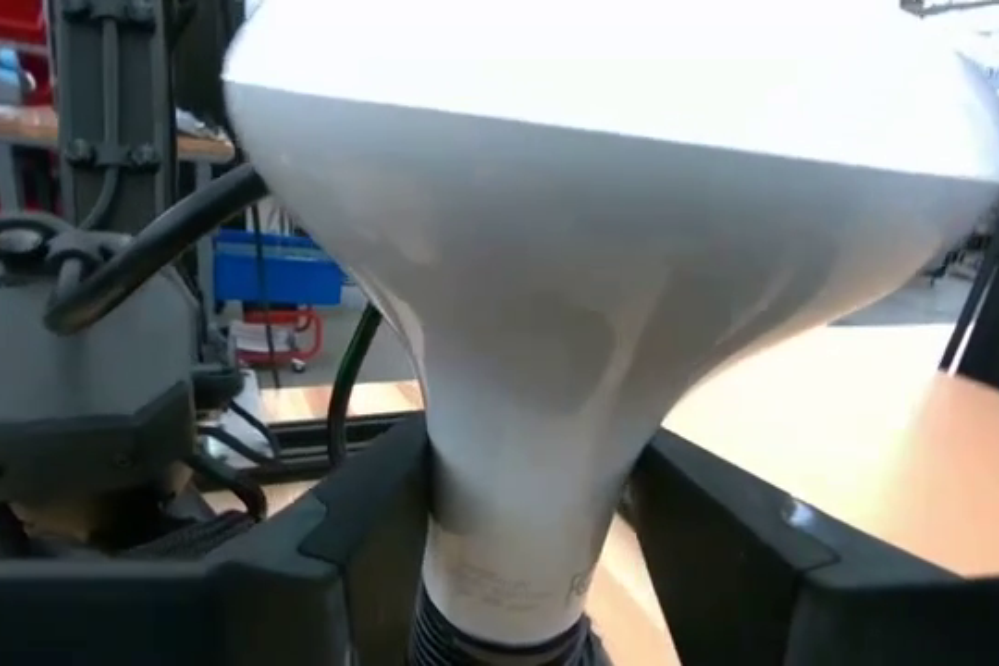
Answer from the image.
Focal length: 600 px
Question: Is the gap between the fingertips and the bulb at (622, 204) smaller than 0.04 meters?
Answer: No

